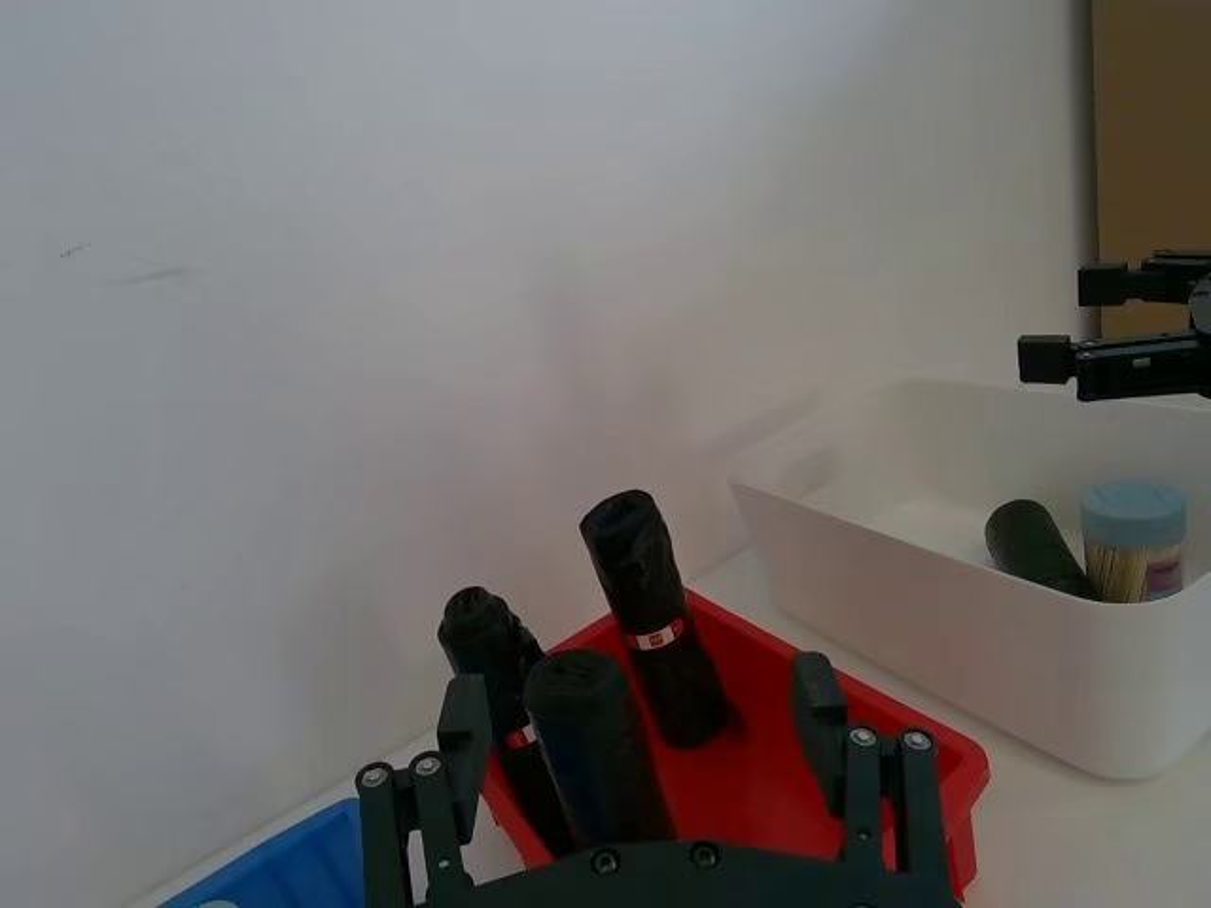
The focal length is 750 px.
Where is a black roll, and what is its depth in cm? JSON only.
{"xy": [625, 530], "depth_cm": 39.2}
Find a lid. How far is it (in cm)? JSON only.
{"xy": [1124, 515], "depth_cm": 40.8}
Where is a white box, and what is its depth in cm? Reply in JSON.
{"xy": [867, 502], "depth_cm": 60.8}
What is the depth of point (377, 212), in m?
0.46
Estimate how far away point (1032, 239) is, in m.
0.77
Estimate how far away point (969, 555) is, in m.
0.55
